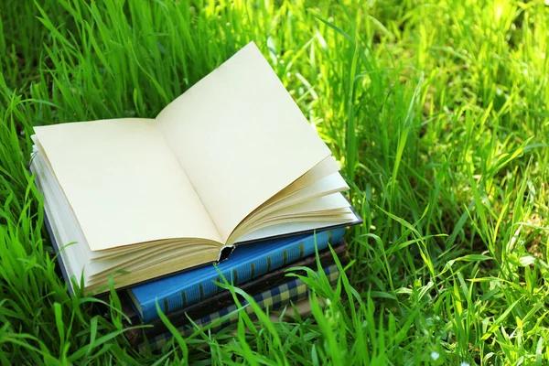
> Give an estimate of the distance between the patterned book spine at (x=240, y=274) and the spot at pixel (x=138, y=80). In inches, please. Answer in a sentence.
The actual distance between the patterned book spine at (x=240, y=274) and the spot at pixel (x=138, y=80) is close to 11.6 in.
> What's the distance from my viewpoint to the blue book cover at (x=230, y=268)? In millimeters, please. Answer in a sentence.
The camera is separated from the blue book cover at (x=230, y=268) by 916 mm.
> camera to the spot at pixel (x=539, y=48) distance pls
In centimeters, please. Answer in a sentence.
In camera coordinates, the spot at pixel (x=539, y=48) has a depth of 122.6 cm.
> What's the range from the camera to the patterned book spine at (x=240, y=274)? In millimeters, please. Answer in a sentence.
The patterned book spine at (x=240, y=274) lies at roughly 924 mm from the camera.
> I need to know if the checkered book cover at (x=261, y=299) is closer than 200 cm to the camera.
Yep
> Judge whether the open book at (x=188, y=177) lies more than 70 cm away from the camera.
Yep
